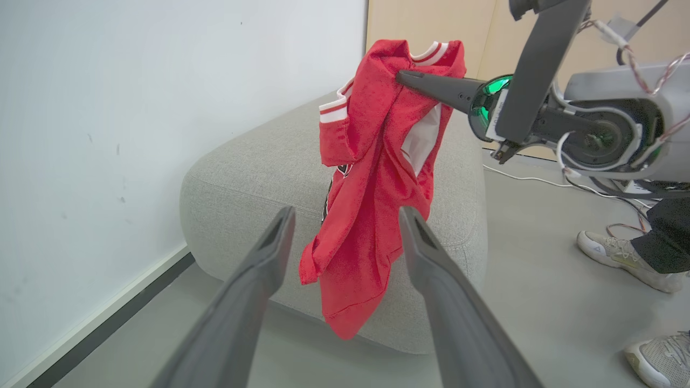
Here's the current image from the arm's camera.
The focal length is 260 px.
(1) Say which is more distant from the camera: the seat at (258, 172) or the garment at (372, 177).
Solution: The seat
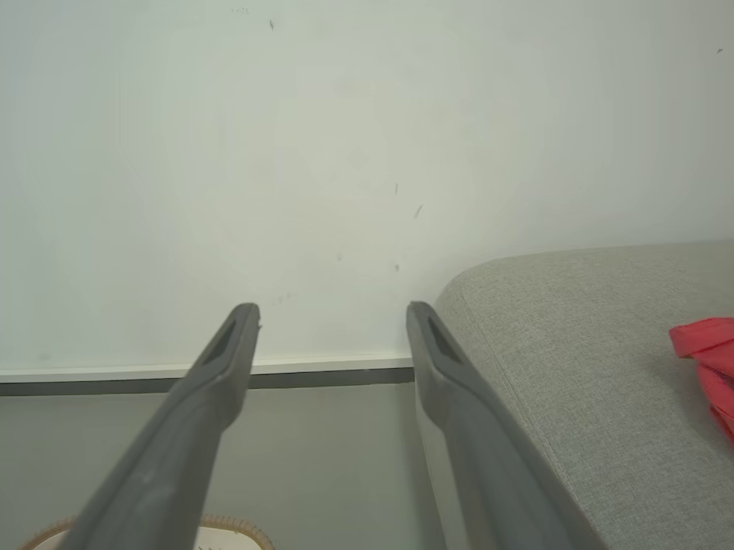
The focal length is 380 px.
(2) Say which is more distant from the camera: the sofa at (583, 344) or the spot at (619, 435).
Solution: The sofa at (583, 344)
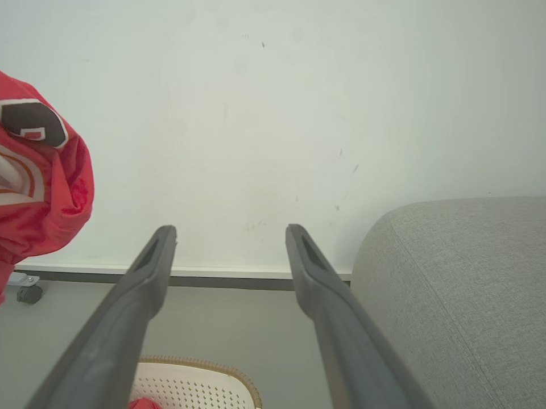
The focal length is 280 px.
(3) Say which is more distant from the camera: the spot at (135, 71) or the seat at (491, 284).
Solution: The spot at (135, 71)
